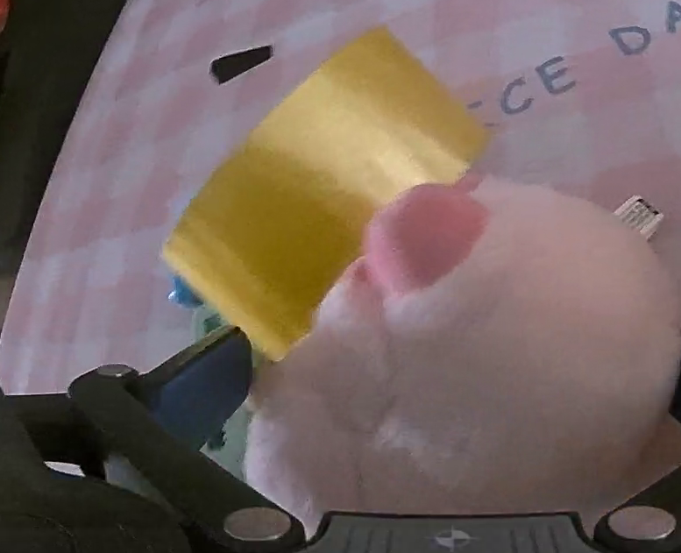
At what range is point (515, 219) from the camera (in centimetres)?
10.6

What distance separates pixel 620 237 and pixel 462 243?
28 mm

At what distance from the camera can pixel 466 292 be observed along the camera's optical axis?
0.103 meters

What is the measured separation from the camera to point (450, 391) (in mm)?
103

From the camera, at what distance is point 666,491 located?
61 mm

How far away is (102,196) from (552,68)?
23.7 cm

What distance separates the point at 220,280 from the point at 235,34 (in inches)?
8.47

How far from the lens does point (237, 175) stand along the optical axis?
15.2 centimetres

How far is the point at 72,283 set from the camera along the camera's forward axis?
317 mm

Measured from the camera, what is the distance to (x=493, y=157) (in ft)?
0.703

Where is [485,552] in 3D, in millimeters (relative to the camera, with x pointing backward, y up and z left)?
(-56, -26, -12)

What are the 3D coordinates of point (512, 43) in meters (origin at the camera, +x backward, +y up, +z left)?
(-0.230, 0.087, -0.064)

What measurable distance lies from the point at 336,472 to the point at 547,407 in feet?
0.128

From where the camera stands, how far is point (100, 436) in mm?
79

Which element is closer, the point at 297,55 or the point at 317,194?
the point at 317,194

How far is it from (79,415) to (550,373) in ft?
0.228

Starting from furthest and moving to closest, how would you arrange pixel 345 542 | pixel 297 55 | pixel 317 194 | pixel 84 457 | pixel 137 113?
pixel 137 113, pixel 297 55, pixel 317 194, pixel 84 457, pixel 345 542

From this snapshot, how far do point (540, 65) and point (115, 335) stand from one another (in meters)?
0.210

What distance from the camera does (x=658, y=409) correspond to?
0.323 feet

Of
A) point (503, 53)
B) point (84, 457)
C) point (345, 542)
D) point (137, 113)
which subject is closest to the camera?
point (345, 542)

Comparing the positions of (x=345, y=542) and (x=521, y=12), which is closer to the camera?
(x=345, y=542)

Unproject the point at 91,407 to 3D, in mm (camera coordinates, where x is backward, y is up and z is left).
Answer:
(-84, -18, 34)

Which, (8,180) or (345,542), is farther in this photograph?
(8,180)
